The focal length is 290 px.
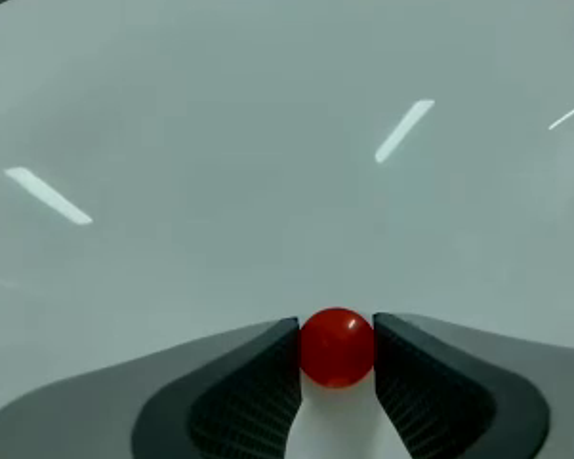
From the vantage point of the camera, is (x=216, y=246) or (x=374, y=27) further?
(x=374, y=27)

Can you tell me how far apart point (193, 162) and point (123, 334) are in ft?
0.279

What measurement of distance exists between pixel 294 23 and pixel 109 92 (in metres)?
0.125

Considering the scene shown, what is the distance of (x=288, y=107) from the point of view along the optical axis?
0.146 metres

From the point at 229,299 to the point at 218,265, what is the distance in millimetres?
15

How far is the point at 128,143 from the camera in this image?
0.143 meters

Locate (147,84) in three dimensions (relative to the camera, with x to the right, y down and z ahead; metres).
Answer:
(-0.085, -0.081, 0.152)

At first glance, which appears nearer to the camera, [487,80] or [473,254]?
[473,254]

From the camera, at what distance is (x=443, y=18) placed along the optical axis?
164mm

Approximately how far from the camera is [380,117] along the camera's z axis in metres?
0.143

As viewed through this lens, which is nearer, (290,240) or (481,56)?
(290,240)

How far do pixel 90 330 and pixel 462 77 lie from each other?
0.254 metres

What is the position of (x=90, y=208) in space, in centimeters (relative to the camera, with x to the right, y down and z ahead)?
(-9.9, -0.7, 13.6)

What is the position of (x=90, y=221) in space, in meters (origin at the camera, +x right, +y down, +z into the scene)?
(-0.097, -0.001, 0.134)

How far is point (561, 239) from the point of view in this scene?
0.408ft

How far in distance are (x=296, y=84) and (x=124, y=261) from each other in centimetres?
12.6

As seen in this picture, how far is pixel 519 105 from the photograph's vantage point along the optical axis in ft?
0.475

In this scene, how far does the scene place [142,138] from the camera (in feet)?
0.471

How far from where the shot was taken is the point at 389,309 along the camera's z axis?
12.2cm

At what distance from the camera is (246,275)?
128 millimetres

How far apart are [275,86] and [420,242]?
0.375 ft
